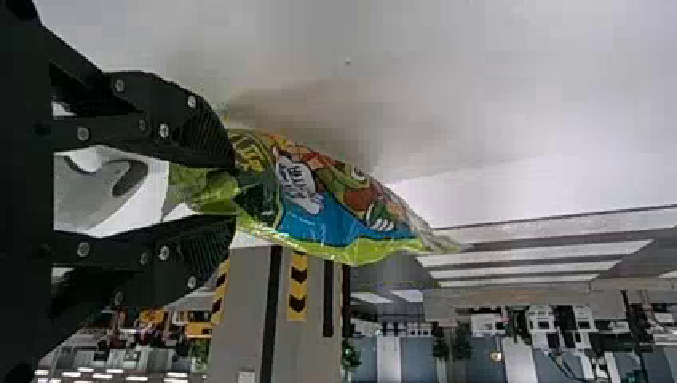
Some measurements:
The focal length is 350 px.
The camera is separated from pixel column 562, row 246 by 352cm.
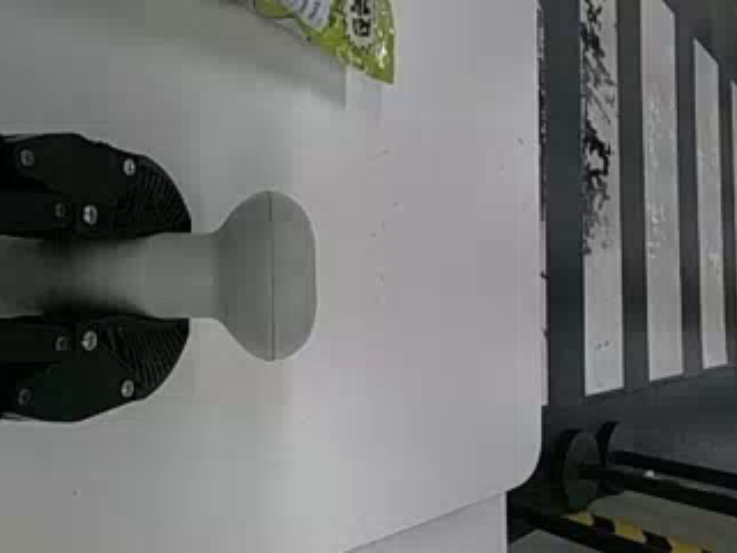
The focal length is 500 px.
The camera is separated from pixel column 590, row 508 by 212cm.
